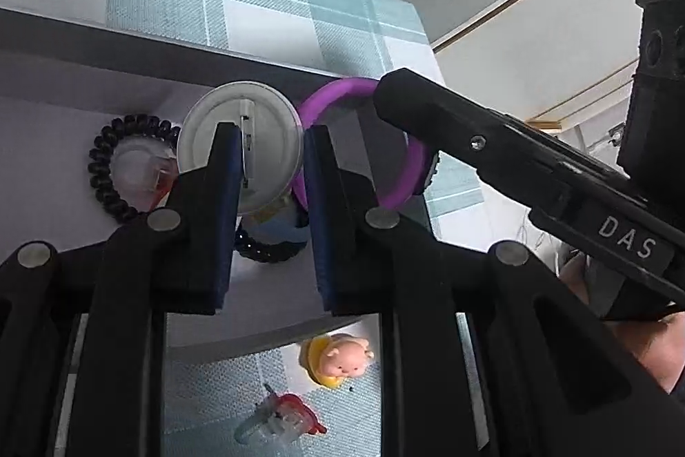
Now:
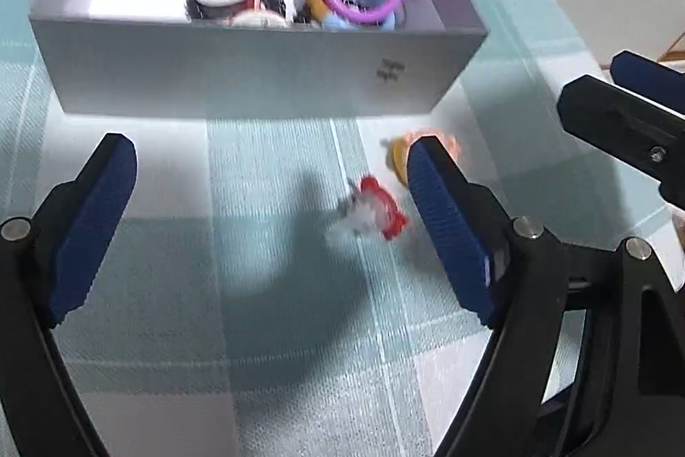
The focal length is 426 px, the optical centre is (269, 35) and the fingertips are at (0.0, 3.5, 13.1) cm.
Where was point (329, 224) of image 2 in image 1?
[246, 429]
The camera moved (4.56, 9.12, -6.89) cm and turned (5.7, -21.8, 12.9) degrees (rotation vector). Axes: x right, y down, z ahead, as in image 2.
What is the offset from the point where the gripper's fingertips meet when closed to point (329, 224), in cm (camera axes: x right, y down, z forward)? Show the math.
Match in image 1: (246, 429)
Lens distortion: too large to triangulate
Depth ≈ 16.2 cm
Right of the camera ≈ 2.5 cm
Down from the camera ≈ 7.8 cm
From the fingertips = (right, down, depth) - fingertips = (2.5, 7.8, 16.2) - (0.0, 3.5, 13.1) = (2.5, 4.3, 3.1) cm
If I closed now, would that point be between the fingertips? no
